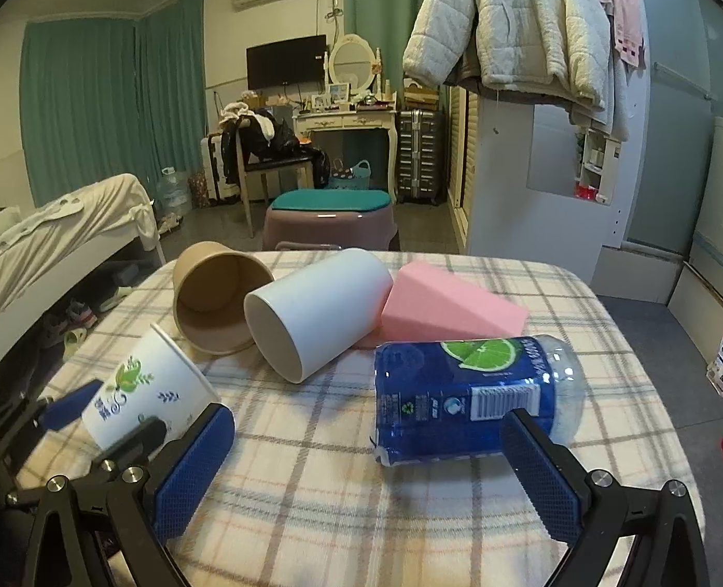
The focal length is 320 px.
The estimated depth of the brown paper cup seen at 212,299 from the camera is 28.3 centimeters.
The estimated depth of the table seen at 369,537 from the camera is 12.7 centimeters.
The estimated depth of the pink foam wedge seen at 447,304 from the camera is 20.4 centimeters.
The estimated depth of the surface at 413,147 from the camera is 202.9 centimeters.
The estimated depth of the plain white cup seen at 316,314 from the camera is 19.9 centimeters.
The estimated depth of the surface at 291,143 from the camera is 163.4 centimeters.
